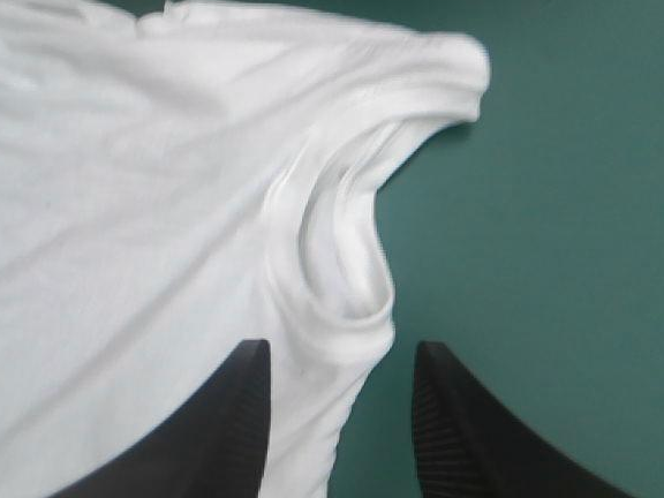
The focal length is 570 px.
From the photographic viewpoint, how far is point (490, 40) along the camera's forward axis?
0.351 metres

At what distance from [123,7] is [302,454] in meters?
0.300

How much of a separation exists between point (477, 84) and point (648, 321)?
16.4cm

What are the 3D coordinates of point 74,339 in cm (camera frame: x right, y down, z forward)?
(-15.0, 5.3, 33.8)

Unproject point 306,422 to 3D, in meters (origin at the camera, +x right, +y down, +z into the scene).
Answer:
(-0.013, 0.087, 0.288)

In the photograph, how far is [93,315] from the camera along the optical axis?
13.34 inches

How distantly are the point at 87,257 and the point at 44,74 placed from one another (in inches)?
5.15

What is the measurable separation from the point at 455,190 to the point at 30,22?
11.88 inches

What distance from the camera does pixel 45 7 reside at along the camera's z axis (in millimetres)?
382

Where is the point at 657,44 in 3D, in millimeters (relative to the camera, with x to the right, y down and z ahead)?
(195, -123, 339)

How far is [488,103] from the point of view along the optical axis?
34.4 cm

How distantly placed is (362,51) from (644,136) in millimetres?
174

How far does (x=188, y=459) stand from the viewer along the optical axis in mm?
76

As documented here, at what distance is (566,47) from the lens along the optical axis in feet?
1.132

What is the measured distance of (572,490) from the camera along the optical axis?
0.070m

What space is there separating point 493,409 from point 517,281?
0.248 m

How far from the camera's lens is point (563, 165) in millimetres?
333

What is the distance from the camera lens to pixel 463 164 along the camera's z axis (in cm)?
34.0
